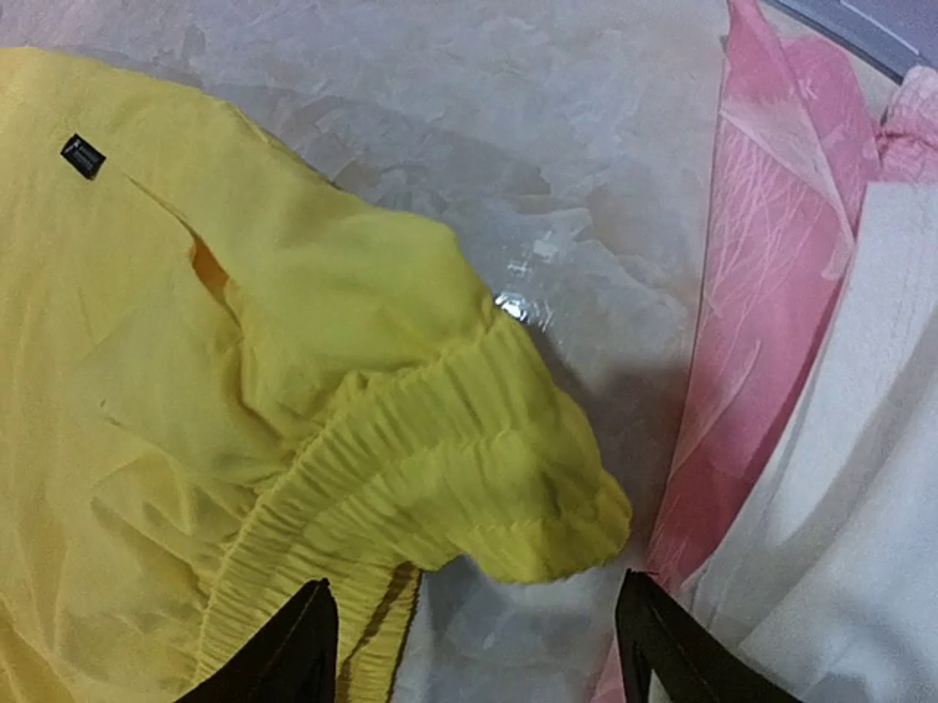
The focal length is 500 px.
For a robot that picked up the pink cloth at pixel (796, 157), which way would it carry it to reach the small black label at pixel (79, 153), left or right in the frame? left
would the pink cloth at pixel (796, 157) travel farther from the camera or closer to it on its way to the small black label at pixel (79, 153)? farther
Which vertical direction in the image leads the gripper toward the small black label at pixel (79, 153)? up
